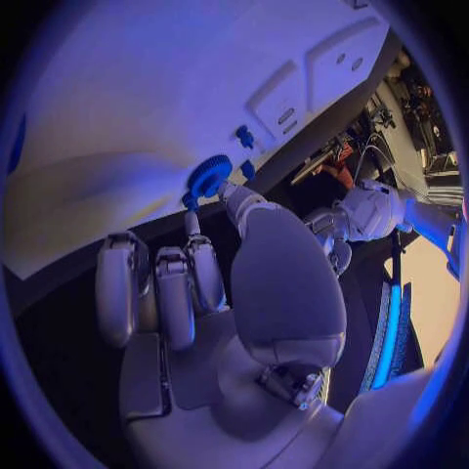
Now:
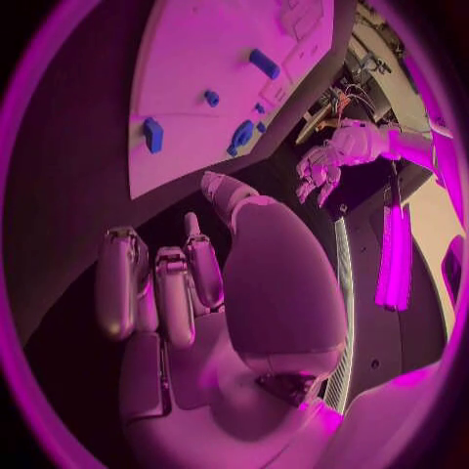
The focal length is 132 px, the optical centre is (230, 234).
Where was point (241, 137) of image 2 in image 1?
[206, 186]
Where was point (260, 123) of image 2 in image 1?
[248, 163]
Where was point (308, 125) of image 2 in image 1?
[305, 168]
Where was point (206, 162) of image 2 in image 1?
[144, 219]
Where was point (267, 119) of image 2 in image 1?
[260, 160]
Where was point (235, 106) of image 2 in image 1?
[178, 124]
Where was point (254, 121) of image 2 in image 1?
[237, 159]
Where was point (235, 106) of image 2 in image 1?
[178, 126]
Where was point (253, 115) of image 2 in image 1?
[234, 150]
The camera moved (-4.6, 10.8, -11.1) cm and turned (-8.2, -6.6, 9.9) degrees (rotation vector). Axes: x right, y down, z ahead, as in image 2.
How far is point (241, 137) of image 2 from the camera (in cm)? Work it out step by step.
Match in image 1: (206, 186)
Lens distortion: too large to triangulate
Depth by eye ≈ 26.4 cm
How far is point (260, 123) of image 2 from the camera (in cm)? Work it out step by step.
Match in image 1: (248, 163)
Lens distortion: too large to triangulate
Depth by eye ≈ 29.4 cm
